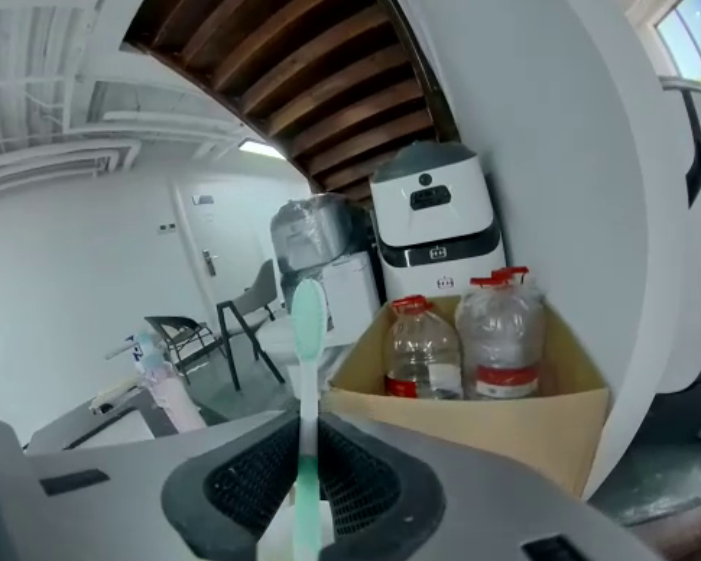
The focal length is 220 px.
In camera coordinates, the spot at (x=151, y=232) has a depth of 170 centimetres.
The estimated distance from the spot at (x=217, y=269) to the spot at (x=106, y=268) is 125 centimetres.
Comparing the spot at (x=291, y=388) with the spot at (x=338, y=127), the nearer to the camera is the spot at (x=291, y=388).
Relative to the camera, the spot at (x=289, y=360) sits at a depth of 99 centimetres.
